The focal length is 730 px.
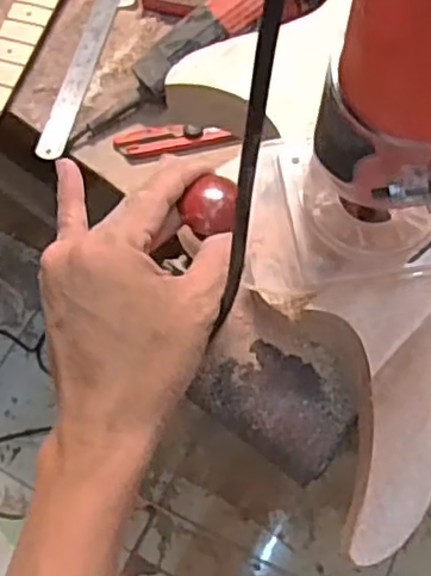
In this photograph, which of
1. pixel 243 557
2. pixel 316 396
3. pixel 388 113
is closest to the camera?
pixel 388 113

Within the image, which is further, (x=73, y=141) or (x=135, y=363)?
(x=73, y=141)

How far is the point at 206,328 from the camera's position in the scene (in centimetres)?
33.7

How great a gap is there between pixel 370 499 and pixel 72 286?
0.553 ft

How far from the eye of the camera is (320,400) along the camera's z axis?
1.318 feet

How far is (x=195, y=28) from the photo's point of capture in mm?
738

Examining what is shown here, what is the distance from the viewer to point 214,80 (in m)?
0.429

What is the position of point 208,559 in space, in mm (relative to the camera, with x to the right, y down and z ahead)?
(-12, 466, 1275)

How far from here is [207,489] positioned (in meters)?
1.304

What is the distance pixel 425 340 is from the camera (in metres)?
0.368

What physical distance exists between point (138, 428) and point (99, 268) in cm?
7.3

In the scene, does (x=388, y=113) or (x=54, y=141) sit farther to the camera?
(x=54, y=141)

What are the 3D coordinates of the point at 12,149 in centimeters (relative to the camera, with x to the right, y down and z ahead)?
(-21.4, -14.6, 75.2)

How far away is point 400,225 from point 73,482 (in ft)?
0.676

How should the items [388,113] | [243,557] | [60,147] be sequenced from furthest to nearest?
[243,557] > [60,147] > [388,113]

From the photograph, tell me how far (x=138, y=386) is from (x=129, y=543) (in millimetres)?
1041

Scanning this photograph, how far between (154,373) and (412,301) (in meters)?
0.141

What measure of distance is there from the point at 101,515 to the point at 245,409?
118 mm

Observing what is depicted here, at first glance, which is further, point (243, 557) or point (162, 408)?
point (243, 557)

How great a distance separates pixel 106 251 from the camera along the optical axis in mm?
312

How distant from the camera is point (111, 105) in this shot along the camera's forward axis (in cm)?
78.0

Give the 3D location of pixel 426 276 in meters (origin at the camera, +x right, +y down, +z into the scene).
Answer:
(0.109, -0.006, 0.379)

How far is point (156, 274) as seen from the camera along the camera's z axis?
0.326 m
